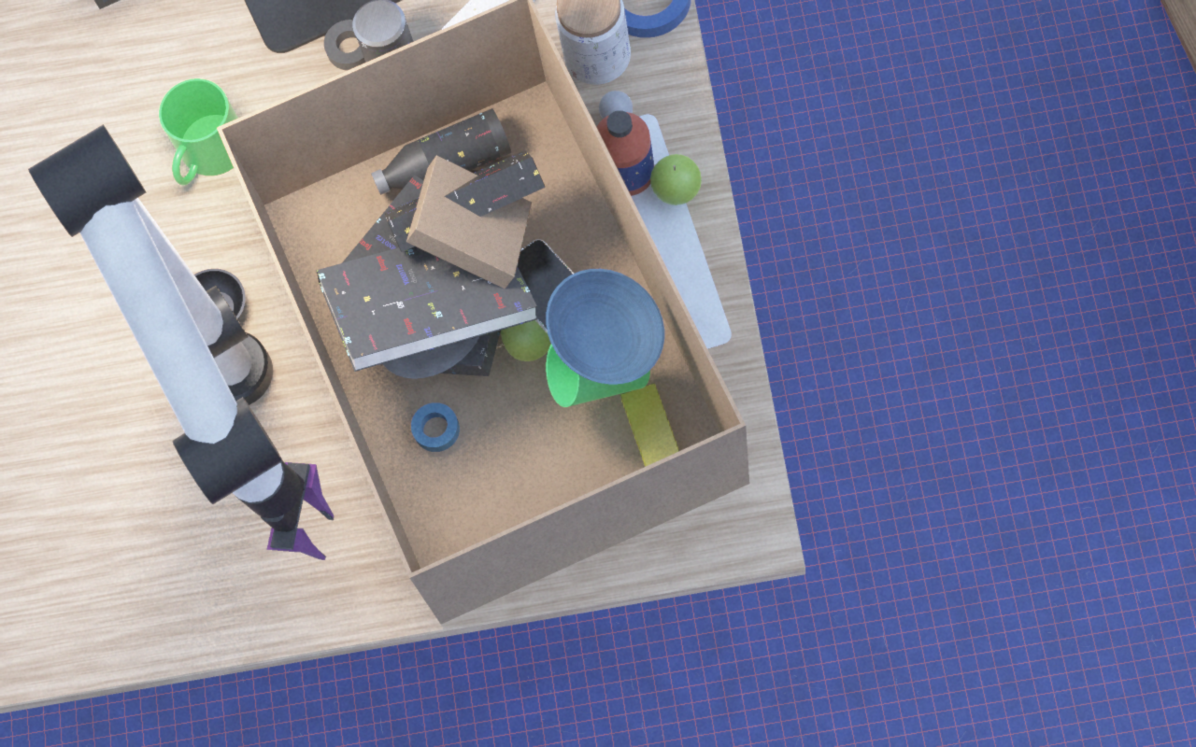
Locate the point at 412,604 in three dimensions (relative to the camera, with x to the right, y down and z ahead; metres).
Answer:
(-0.218, 0.272, 2.539)

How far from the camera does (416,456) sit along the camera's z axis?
2598mm

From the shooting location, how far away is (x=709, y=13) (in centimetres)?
370.2

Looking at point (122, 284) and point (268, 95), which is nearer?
point (122, 284)

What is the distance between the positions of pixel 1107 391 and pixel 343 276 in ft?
4.656

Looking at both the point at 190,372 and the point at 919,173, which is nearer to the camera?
the point at 190,372

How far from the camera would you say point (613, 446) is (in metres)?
2.580

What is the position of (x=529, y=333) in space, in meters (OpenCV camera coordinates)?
(-0.082, -0.047, 2.571)

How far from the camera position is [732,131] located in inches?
142.63

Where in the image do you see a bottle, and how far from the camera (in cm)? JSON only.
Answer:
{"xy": [449, 145], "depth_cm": 266.6}

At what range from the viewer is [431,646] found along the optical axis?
3367 mm

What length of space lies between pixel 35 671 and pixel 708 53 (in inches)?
65.92

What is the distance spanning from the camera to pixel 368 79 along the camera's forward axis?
2567mm

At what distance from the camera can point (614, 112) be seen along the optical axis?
257.8 centimetres

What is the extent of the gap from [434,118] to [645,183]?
0.280 meters

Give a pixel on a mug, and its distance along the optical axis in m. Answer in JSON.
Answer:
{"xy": [196, 127], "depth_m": 2.773}

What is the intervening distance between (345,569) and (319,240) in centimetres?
42.8

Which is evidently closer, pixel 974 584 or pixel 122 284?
pixel 122 284

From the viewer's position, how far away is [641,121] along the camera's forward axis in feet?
8.566
